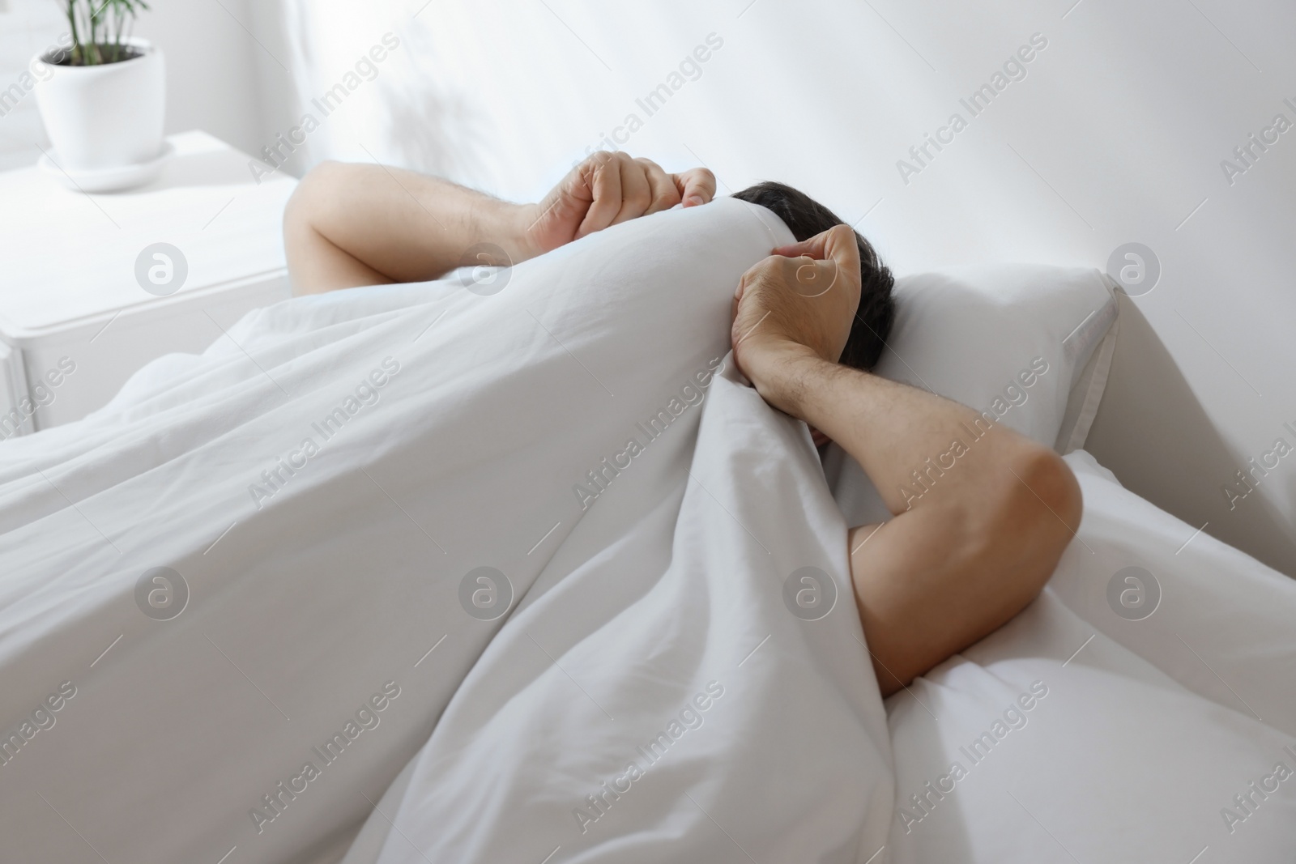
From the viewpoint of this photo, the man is 110.2 centimetres away.
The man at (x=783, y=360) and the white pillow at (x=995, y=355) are 21.8 centimetres apart.
